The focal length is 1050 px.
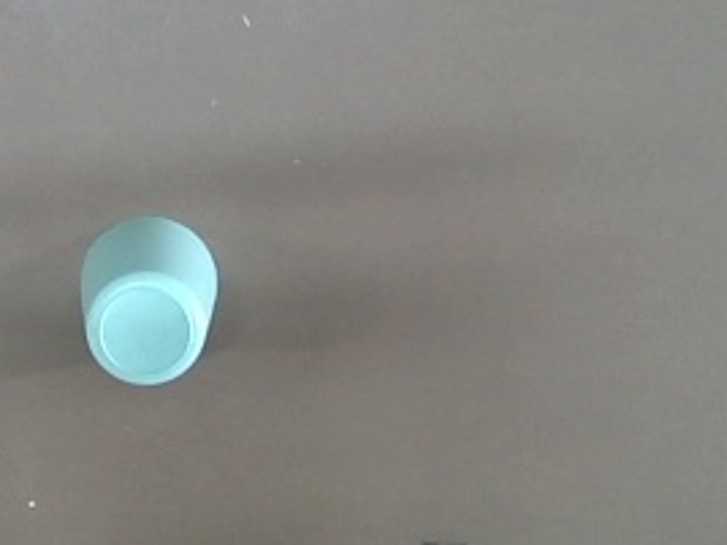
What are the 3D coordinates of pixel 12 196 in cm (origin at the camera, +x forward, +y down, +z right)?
(54.2, -4.0, -18.8)

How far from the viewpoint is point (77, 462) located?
587 mm

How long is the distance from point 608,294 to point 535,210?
0.07 m

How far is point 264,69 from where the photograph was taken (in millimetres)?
549

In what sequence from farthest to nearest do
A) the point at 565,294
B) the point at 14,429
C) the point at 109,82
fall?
the point at 565,294 > the point at 14,429 > the point at 109,82

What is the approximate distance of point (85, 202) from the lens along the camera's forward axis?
55.0cm

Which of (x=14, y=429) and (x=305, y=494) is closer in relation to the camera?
(x=14, y=429)

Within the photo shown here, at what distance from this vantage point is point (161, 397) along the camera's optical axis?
23.09 inches

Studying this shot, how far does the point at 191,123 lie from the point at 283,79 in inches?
2.13

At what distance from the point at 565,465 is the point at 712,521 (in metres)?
0.10

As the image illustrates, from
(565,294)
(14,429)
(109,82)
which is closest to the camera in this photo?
(109,82)

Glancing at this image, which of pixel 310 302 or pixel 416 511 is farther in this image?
pixel 416 511

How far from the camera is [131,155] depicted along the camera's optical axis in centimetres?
54.8

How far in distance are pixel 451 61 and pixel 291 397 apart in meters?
0.20

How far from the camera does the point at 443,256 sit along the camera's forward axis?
1.950 ft

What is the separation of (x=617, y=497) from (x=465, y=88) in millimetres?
258

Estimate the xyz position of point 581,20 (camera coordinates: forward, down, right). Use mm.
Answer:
(574, -135, 114)

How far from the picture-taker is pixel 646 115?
1.948 ft

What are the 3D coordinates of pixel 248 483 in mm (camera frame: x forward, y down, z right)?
(609, 121, -67)

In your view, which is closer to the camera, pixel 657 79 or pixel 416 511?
pixel 657 79

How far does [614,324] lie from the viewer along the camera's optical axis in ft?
2.04

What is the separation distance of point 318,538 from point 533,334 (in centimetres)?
17.0

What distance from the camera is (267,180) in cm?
56.5
